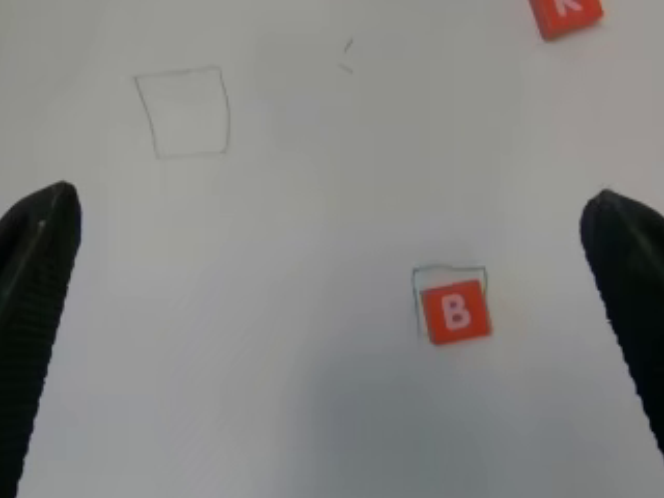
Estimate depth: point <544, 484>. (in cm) 36.8 centimeters
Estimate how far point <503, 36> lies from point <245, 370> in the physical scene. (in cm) 23.2 centimeters
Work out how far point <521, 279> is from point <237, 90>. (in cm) 18.7 centimeters
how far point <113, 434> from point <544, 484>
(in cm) 23.4 centimeters
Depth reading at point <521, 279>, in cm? 37.2 centimeters
